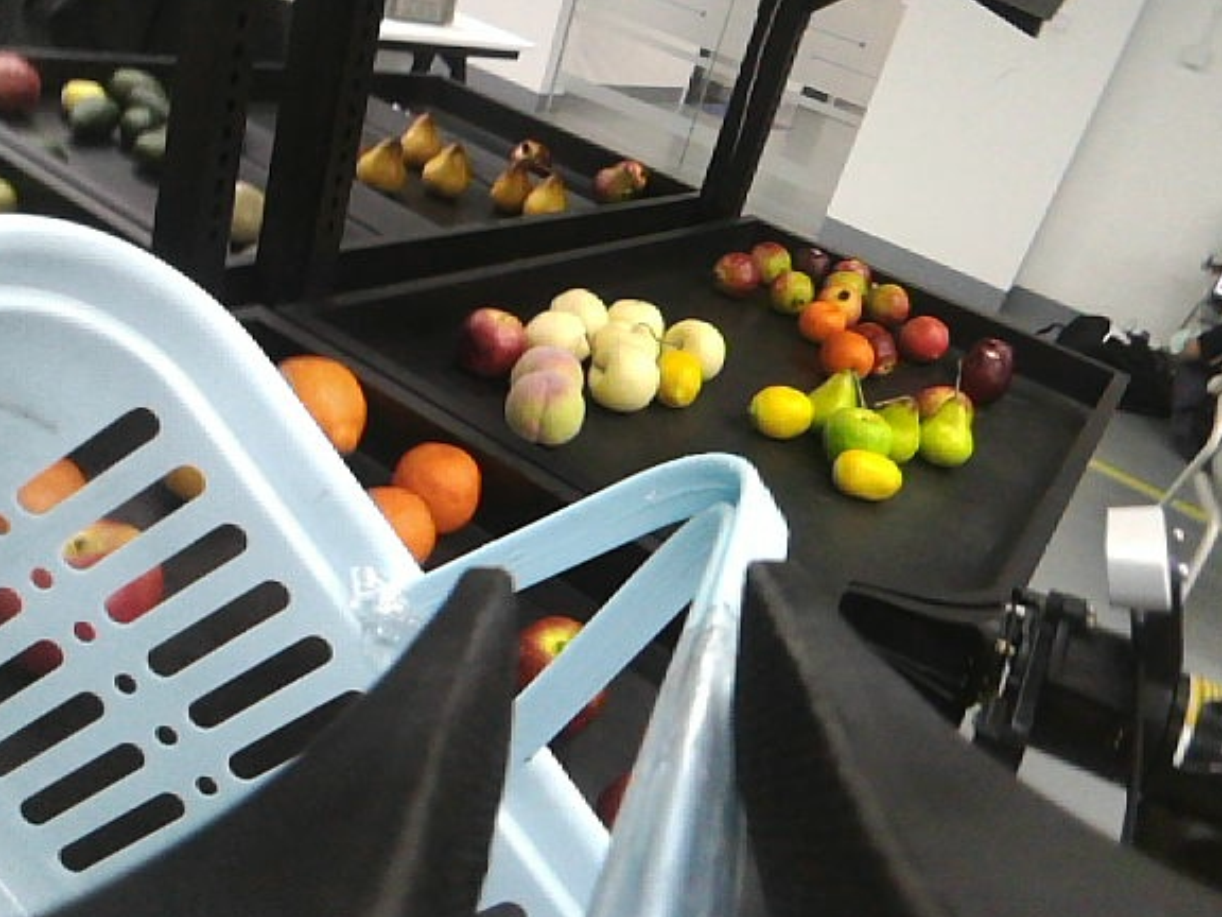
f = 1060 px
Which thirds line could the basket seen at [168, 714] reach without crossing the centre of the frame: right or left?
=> Left
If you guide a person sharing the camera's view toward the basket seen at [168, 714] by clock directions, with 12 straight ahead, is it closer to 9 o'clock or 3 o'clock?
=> 9 o'clock
